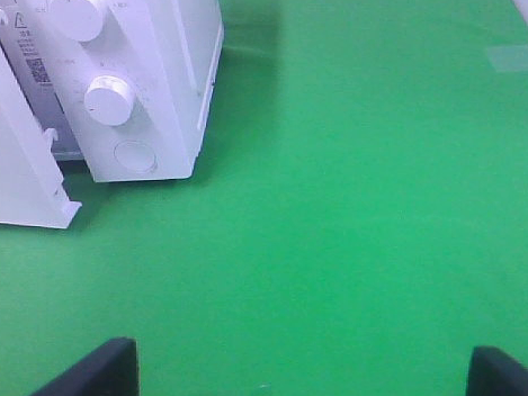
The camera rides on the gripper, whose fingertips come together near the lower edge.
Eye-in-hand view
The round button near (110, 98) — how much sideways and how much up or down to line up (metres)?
0.146 left and 0.014 up
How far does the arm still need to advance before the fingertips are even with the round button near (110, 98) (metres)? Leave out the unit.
0.350
